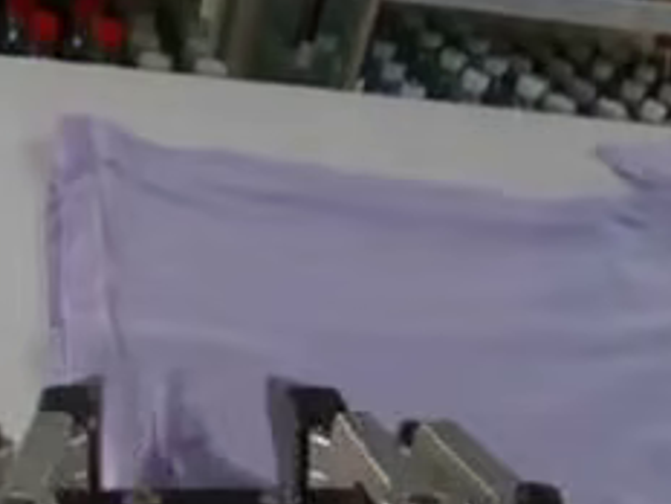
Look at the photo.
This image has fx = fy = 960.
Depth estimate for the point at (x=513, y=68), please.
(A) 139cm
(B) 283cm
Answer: A
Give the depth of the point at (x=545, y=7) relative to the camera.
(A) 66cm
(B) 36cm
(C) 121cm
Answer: C
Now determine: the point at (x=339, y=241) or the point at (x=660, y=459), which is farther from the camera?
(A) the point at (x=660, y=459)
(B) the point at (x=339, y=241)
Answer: B
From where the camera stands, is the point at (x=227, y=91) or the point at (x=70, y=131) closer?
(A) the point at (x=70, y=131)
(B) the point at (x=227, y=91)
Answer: A
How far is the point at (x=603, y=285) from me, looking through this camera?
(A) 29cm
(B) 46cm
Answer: B
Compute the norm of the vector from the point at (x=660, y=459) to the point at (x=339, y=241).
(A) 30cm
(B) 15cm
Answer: B
